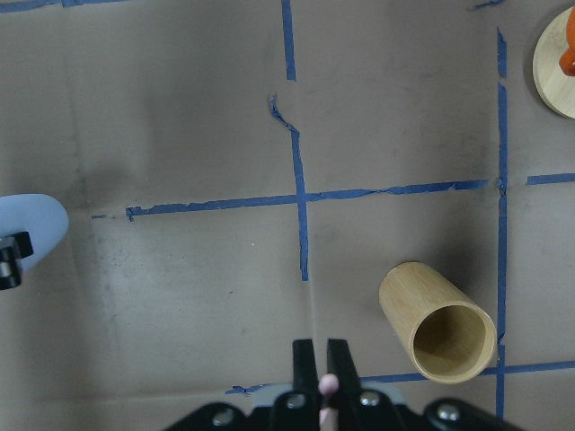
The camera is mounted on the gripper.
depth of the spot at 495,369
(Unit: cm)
52 cm
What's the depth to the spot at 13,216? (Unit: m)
0.37 m
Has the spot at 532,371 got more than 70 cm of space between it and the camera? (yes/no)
no
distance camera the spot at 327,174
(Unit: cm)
48 cm
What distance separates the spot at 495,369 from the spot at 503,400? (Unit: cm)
5 cm
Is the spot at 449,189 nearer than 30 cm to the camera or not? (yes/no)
no
